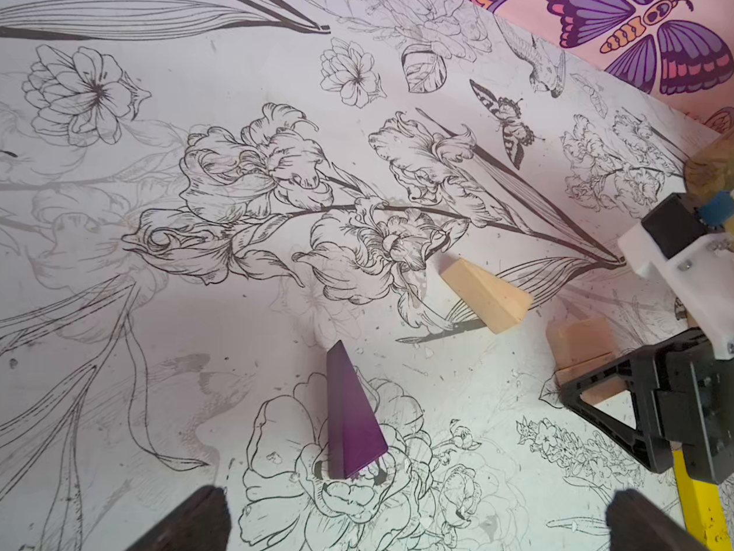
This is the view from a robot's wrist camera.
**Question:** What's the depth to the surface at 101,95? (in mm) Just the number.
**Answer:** 253

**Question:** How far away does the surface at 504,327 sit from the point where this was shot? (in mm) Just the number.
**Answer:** 270

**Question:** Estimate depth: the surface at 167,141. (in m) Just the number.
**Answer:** 0.256

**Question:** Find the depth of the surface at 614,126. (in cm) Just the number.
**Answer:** 46.2

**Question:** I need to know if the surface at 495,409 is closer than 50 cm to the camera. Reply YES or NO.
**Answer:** YES.

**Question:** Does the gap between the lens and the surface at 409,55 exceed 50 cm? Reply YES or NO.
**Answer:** NO.

